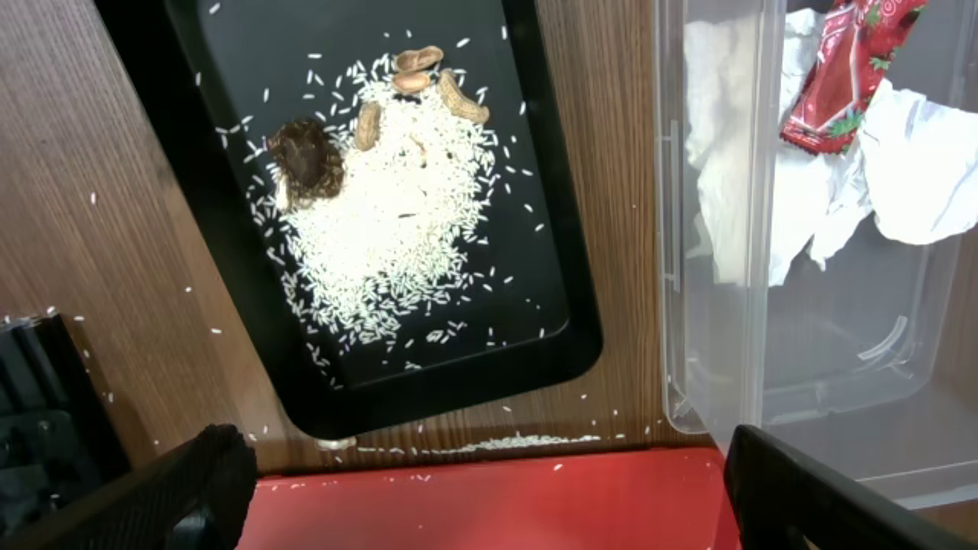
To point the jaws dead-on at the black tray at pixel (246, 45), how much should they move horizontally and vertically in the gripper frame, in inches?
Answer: left: 5.0 in; up: 2.6 in
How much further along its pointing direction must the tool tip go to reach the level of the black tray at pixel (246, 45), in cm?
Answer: around 21.3 cm
